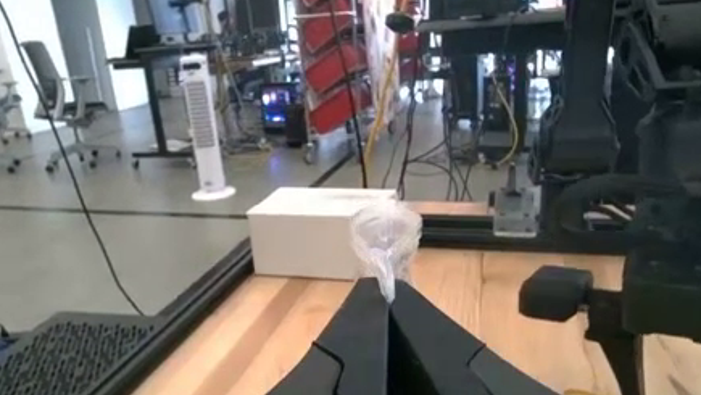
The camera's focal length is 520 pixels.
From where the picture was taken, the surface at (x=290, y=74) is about 445.5 centimetres away.
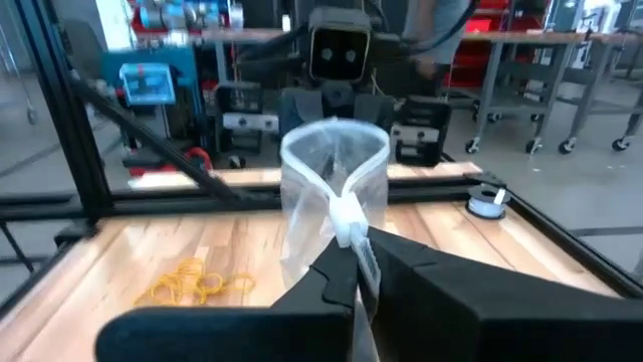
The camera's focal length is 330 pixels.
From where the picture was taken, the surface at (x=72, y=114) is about 47.2 centimetres away.
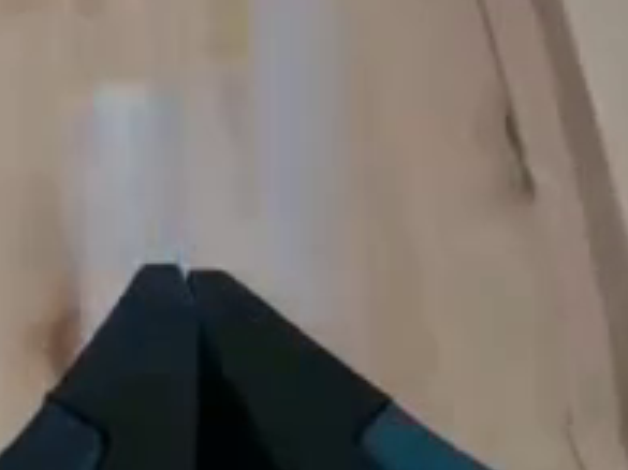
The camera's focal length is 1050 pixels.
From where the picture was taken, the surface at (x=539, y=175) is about 25.2 centimetres away.
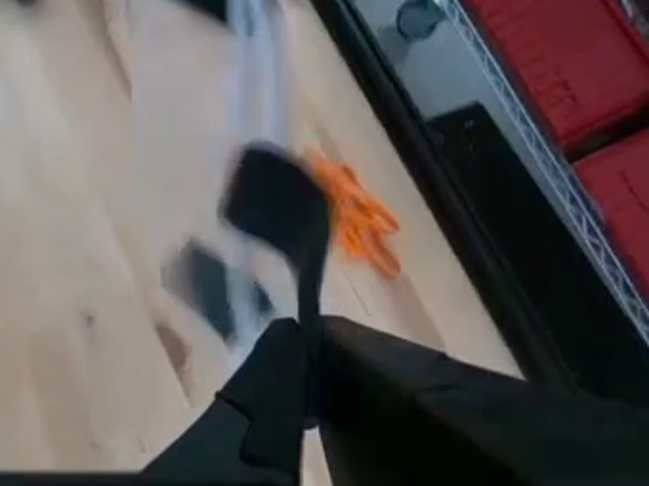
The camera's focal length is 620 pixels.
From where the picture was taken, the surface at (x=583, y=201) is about 120.5 centimetres away.
